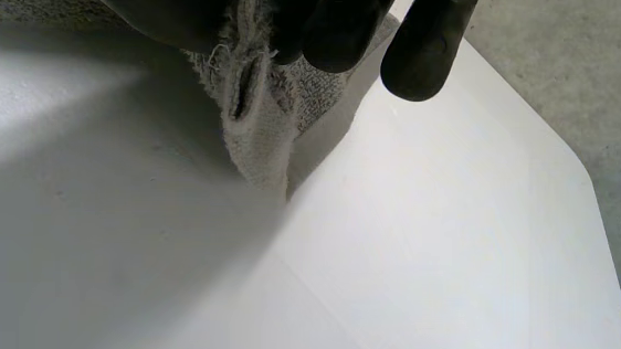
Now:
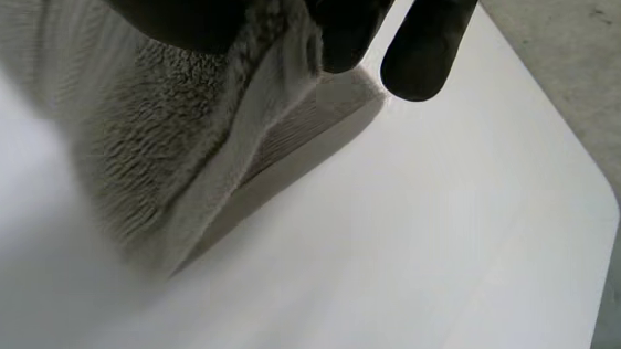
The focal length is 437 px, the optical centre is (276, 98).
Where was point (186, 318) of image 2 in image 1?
out of view
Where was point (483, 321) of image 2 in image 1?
[549, 312]
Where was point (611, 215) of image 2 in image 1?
[586, 180]
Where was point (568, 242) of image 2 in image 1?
[571, 211]
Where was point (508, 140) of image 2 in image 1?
[494, 120]
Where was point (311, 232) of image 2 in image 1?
[372, 247]
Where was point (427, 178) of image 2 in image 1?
[450, 166]
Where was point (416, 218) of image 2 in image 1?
[457, 210]
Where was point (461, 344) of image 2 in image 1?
[543, 343]
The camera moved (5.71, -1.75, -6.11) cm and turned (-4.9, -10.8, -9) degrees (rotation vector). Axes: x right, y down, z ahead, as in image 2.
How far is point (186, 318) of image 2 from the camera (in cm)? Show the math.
In image 1: out of view, so can't triangulate
Depth ≈ 21.3 cm
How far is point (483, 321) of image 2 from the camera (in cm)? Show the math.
In image 1: (549, 312)
Lens distortion: small
Without the rotation = (549, 312) rotated by (4.9, 10.8, 9) degrees = (623, 344)
Parallax in x = 623 - 483 = 140 px
Pixels from centre = 623 - 276 = 347 px
Depth = (focal length · move right - pixels from centre · move ahead) / parallax = (437 · 5.71 - 347 · (-6.11)) / 140 = (2495.27 - (-2120.17)) / 140 = 4615.44 / 140 = 33.0 cm
